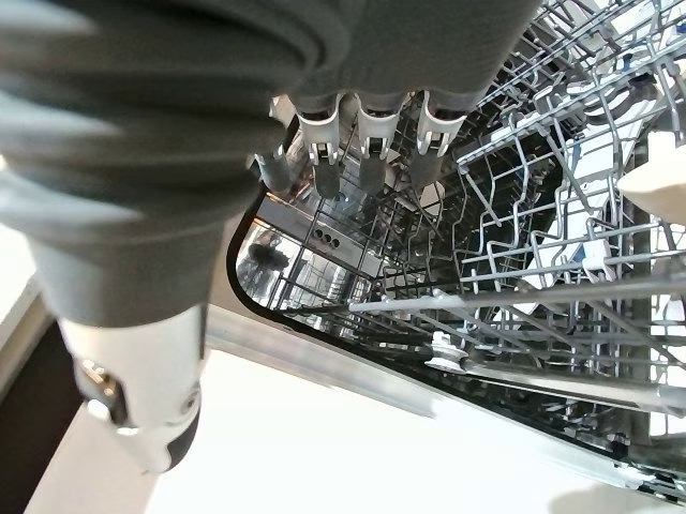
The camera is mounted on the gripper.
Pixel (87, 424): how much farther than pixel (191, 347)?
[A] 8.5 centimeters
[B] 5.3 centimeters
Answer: [A] 8.5 centimeters
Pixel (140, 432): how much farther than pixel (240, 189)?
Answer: 2.2 centimeters
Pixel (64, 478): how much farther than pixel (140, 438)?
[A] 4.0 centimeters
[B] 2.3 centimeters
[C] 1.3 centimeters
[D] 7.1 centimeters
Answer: [D] 7.1 centimeters
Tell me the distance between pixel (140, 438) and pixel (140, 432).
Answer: 0.3 centimeters
